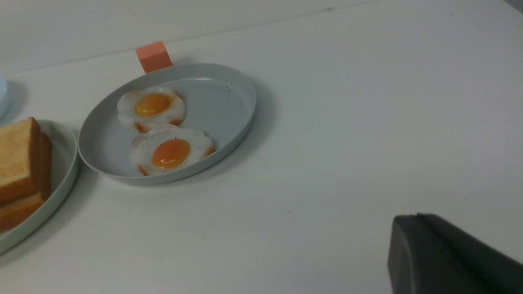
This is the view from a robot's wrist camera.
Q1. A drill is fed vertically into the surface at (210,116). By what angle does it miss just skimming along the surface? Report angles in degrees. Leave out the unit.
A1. 89

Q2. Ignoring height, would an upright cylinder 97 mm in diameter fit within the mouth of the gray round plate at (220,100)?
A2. yes

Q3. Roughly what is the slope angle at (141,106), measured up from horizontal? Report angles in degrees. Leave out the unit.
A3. 8

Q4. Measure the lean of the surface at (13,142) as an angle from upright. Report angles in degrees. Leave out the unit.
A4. 85

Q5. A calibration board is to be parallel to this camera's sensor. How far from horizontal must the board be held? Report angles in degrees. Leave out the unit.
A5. 47

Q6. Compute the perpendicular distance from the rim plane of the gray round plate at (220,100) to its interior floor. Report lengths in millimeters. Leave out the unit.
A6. 16

